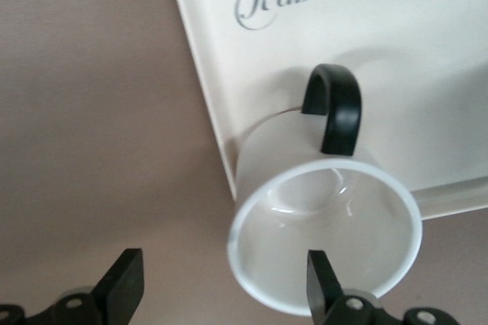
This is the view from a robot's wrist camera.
Which side of the black loop handle would you tap to send it away from the middle of the picture, right or left? -> Left
Using a camera frame where z increases straight out from the lens, is the z value of the white cup larger than that of the black loop handle? -> Yes
From the camera's perspective, should a hand pushing the black loop handle sideways toward the gripper start on its left or right side? -> Right
